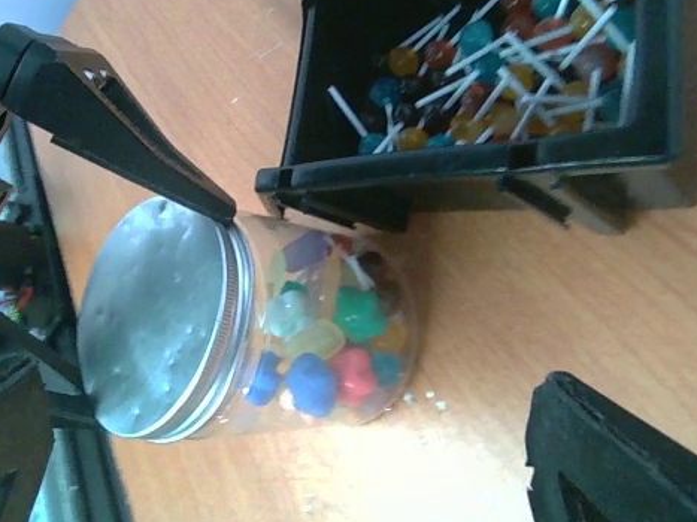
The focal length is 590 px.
### If you had to point to where the round silver lid isn't, would you point left or right of centre?
(A) right (B) left
A

### Which edge of the photo, left or right, is the round silver lid farther from?
(A) right (B) left
A

